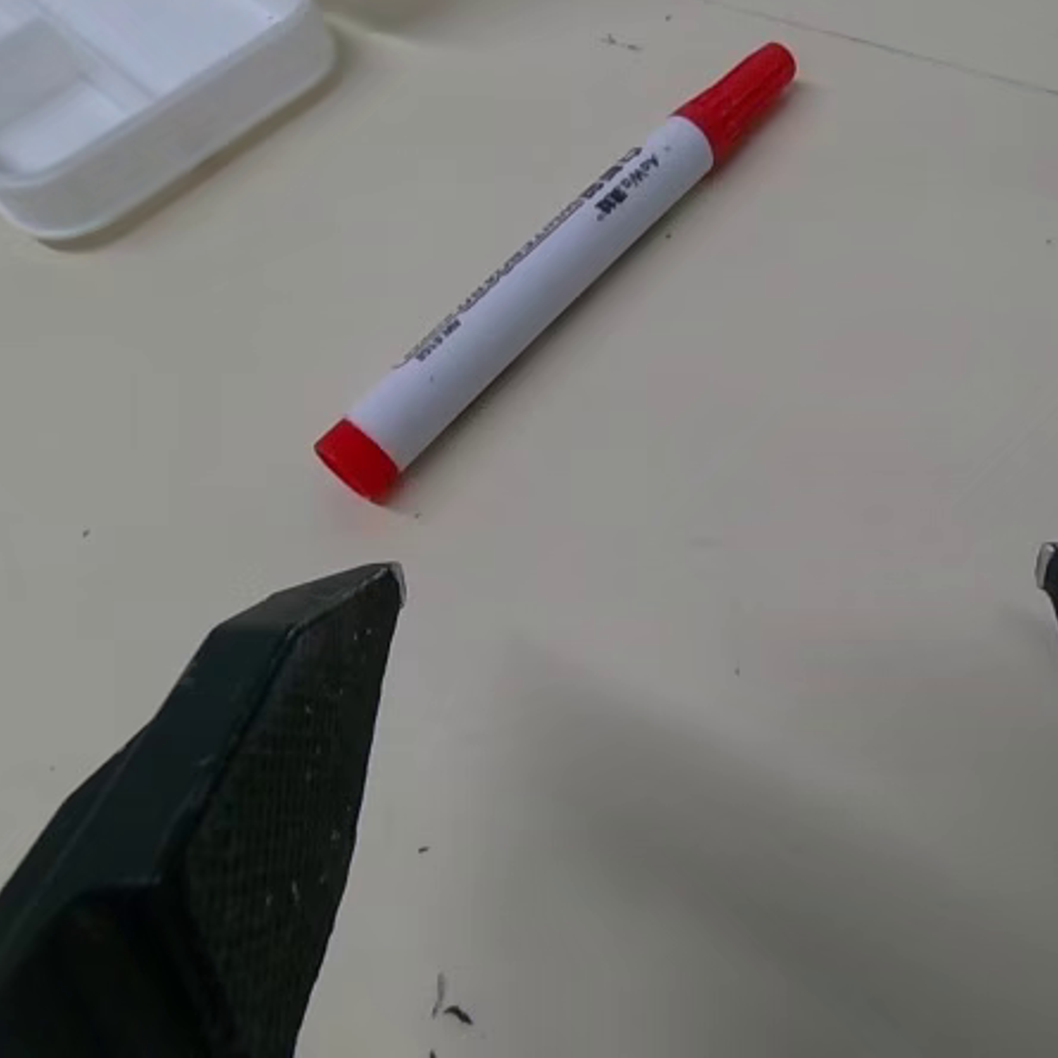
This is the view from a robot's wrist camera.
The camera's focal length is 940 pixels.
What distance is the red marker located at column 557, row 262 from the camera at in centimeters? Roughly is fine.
17
